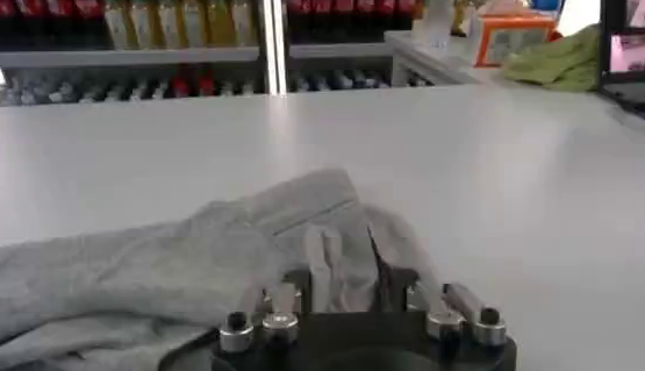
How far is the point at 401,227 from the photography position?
0.275 meters

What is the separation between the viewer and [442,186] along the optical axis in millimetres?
346

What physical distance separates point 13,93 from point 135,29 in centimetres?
49.0

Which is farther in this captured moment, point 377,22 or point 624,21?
point 377,22

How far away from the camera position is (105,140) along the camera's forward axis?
0.431m

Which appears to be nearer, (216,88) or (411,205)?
(411,205)

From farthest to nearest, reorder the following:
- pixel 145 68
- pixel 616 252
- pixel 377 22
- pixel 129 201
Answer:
pixel 145 68
pixel 377 22
pixel 129 201
pixel 616 252

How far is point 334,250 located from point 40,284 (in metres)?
0.172

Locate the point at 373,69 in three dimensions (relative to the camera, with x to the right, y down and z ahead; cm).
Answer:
(20.3, -45.4, 151.5)

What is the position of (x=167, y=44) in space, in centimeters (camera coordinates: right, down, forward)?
(-46.9, -42.7, 120.5)

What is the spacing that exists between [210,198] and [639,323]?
30.8 cm

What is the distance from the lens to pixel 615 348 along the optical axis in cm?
19.4

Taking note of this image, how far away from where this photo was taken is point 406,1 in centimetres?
125.7

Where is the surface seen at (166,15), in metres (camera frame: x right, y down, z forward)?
(-0.459, -0.501, 1.171)

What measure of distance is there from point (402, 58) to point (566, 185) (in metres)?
0.813

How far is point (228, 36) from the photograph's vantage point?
1226 mm

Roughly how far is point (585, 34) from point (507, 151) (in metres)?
0.380

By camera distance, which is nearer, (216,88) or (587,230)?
(587,230)

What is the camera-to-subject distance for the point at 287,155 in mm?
400

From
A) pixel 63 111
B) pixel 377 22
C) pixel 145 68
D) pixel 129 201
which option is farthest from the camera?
pixel 145 68

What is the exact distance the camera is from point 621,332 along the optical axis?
20.4 cm

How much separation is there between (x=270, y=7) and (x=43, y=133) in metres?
0.802

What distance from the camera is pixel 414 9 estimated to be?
127.4 cm
